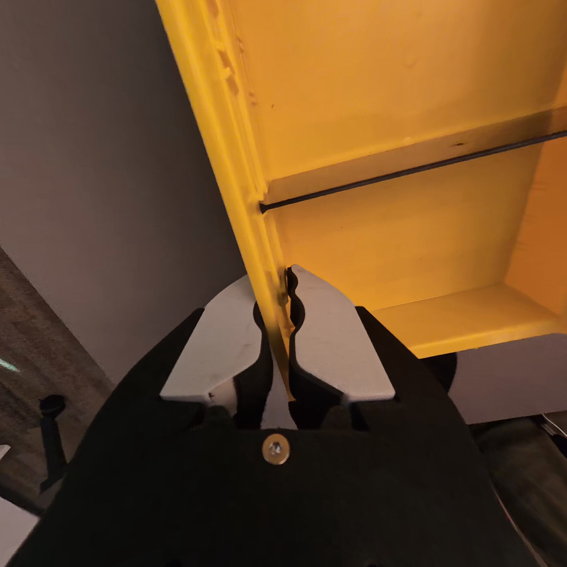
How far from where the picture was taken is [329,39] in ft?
0.419

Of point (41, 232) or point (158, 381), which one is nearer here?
point (158, 381)

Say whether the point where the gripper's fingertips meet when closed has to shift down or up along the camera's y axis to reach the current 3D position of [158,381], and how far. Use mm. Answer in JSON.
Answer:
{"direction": "down", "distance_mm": 37}

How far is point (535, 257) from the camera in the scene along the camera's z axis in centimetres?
17.7

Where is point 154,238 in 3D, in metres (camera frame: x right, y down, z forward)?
(-0.098, -0.034, 0.181)

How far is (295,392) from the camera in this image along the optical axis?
7.6 centimetres

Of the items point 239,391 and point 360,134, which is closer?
point 239,391

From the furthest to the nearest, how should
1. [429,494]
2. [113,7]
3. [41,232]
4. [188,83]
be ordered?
[41,232] > [113,7] > [188,83] > [429,494]

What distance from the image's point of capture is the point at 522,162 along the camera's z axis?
0.161 metres

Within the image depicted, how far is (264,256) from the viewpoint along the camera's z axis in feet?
0.335

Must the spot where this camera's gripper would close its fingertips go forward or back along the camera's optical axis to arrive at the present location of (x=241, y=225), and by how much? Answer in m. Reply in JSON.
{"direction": "back", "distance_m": 0.059}

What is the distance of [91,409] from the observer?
1.362m

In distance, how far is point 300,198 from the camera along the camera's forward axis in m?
0.117

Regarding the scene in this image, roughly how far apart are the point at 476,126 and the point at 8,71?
0.275 m

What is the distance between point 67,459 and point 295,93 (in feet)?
7.631

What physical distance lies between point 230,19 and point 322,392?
0.162 m

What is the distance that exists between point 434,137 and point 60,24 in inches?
8.57

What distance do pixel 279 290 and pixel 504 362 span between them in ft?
1.009

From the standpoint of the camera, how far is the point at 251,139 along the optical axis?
110 mm

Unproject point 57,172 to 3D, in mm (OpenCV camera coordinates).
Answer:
(-148, -72, 155)

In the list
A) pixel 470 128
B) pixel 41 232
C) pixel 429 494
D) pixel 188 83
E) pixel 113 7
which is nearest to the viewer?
pixel 429 494

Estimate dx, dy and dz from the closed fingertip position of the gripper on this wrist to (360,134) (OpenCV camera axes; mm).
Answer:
(49, -86, 7)

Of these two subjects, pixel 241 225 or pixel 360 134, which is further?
pixel 360 134

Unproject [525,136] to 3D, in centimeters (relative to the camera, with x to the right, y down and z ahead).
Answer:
(14.6, -8.9, 14.3)

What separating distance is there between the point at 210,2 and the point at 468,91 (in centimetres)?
15.1

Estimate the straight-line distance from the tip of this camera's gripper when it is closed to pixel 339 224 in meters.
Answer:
0.063

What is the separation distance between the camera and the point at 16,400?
1305 millimetres
